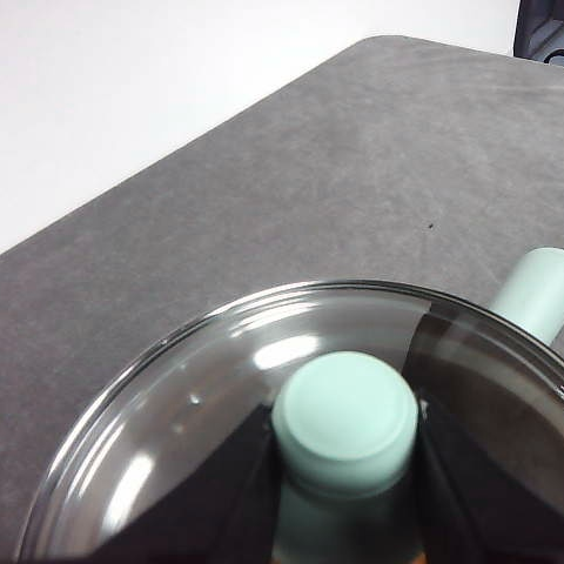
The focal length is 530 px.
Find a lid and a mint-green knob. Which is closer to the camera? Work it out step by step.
Lid: at (170, 408), depth ≈ 16.9 cm
Mint-green knob: at (346, 410), depth ≈ 10.6 cm
Depths: 10.6 < 16.9
Closer to the camera: mint-green knob
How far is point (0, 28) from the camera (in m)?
0.391
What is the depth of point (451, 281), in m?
0.404
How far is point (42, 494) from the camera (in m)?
0.139
